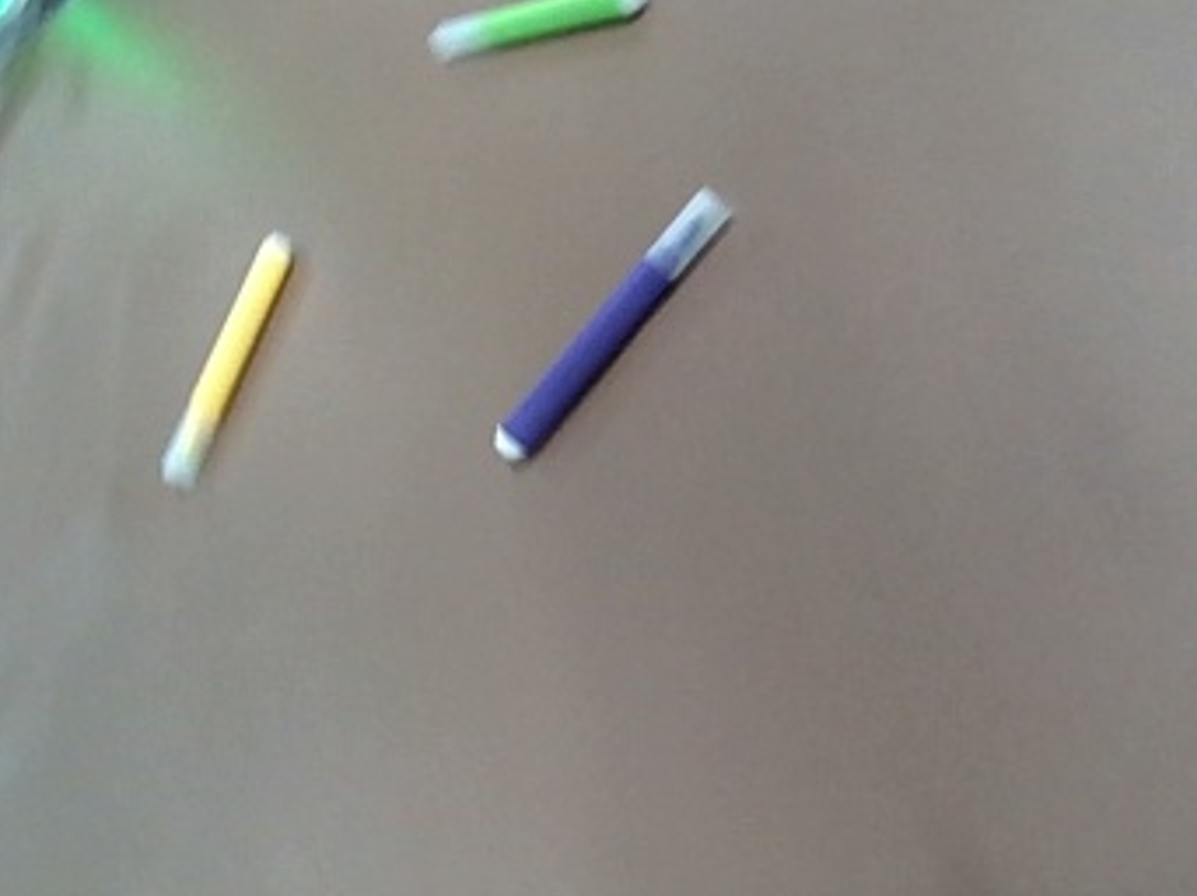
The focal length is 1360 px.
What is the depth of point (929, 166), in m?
0.493
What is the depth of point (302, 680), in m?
0.573
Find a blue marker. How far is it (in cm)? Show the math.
Pixel: (635, 299)
Opposite edges: (502, 457), (720, 201)
Span in the image = √((720 - 502)² + (457 - 201)²) = 336 px
Actual span ≈ 13.4 cm
Depth = focal length · actual span / span in the image = 1360 · 13.4 / 336 = 54.2 cm
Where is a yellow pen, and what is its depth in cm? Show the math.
Pixel: (271, 271)
Opposite edges: (170, 485), (285, 237)
Span in the image = √((285 - 170)² + (485 - 237)²) = 273 px
Actual span ≈ 13.9 cm
Depth = focal length · actual span / span in the image = 1360 · 13.9 / 273 = 69.2 cm
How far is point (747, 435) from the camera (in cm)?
49.2
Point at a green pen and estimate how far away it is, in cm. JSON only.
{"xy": [614, 1], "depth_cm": 62.0}
